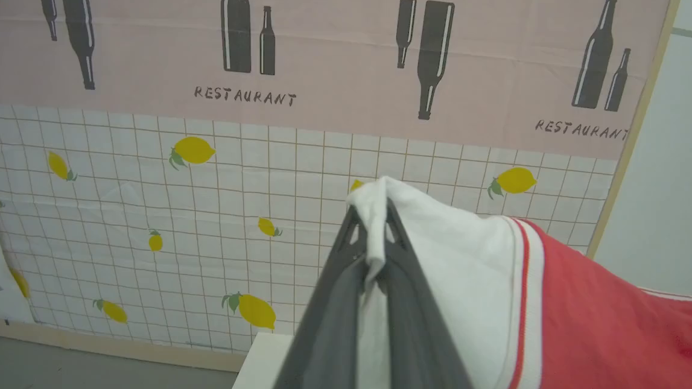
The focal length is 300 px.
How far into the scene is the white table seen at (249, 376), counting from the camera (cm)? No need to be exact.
59 cm
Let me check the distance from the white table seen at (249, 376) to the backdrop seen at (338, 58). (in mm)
618 mm
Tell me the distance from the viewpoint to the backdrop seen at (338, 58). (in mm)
472 mm
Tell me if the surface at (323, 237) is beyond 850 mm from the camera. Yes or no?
No
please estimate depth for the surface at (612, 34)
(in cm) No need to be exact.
43 cm
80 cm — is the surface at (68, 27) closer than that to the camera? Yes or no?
Yes
